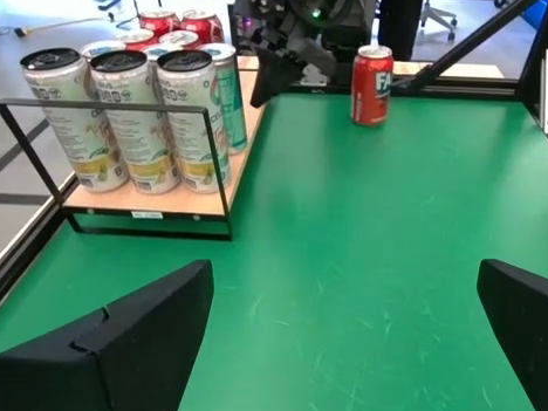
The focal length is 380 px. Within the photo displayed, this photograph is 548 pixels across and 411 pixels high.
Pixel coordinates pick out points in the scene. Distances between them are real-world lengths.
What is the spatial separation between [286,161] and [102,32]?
2.952 m

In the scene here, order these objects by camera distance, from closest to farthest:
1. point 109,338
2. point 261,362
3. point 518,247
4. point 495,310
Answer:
point 109,338 → point 495,310 → point 261,362 → point 518,247

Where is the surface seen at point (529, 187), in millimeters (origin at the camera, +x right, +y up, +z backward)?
(374, 26, -517)

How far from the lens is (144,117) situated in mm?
413

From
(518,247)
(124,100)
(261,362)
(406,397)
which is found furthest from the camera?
(518,247)

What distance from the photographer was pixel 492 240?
450mm

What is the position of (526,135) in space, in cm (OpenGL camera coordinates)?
(44.1, 12.3, -61.9)

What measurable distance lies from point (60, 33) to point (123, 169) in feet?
10.411

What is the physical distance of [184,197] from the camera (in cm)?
47.7

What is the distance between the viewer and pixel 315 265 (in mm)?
444

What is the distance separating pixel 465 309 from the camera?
384 millimetres

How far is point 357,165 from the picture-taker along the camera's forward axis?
0.583 m

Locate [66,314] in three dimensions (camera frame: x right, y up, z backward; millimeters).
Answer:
(-217, -115, -417)

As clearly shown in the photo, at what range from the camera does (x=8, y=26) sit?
3110 millimetres

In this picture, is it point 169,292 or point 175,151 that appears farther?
point 175,151

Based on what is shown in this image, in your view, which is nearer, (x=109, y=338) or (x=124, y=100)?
(x=109, y=338)

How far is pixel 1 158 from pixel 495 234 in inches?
86.47

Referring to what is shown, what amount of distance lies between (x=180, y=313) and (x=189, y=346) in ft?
0.034

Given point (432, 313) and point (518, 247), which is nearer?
point (432, 313)

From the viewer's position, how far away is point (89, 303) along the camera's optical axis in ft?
1.394

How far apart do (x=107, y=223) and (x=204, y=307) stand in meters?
0.462

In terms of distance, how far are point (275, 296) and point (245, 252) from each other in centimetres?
7.7

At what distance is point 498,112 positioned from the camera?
68.1 cm
